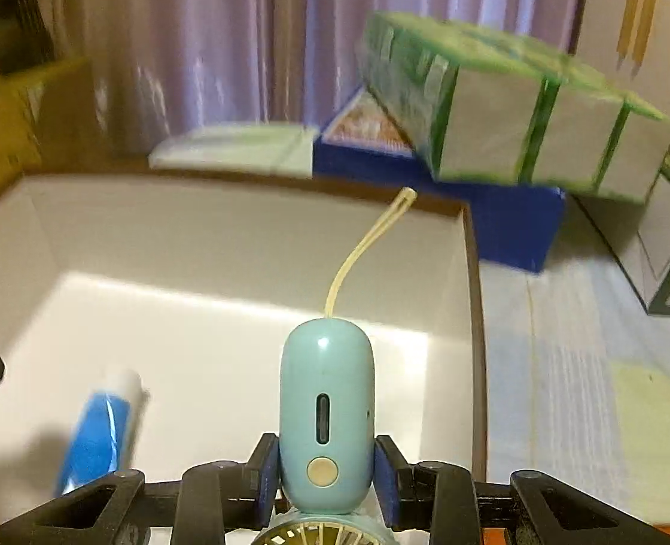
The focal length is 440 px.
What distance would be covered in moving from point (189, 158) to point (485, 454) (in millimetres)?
516

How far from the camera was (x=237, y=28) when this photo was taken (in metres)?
1.274

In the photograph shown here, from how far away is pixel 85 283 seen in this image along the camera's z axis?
35.6 centimetres

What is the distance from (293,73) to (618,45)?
2.998 ft

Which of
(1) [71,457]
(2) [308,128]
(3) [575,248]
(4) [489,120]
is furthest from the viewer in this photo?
(2) [308,128]

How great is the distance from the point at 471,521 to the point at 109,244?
1.121 feet

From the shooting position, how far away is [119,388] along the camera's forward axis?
0.249 metres

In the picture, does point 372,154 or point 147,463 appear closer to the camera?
point 147,463

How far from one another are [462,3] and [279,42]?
21.54 inches

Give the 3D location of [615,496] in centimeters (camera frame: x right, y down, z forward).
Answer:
(18.8, 13.9, 22.5)

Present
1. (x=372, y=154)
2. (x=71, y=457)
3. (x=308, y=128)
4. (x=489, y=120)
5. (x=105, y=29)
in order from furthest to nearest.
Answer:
(x=105, y=29)
(x=308, y=128)
(x=372, y=154)
(x=489, y=120)
(x=71, y=457)

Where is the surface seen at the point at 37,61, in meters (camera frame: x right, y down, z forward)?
(-1.136, -0.877, 1.331)

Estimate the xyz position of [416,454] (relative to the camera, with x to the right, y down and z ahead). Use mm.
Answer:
(50, 109, 252)

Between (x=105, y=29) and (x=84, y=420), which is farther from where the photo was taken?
(x=105, y=29)

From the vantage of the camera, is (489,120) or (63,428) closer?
(63,428)

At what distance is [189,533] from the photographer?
6.2cm

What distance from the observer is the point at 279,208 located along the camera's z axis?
28.4 cm

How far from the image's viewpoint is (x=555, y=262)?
41.8 cm

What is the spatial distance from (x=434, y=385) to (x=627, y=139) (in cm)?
28.2

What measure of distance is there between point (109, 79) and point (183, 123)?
0.360 meters

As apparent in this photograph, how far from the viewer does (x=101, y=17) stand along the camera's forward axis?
126.7 cm

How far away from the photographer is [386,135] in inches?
15.68

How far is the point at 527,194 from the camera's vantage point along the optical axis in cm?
35.5
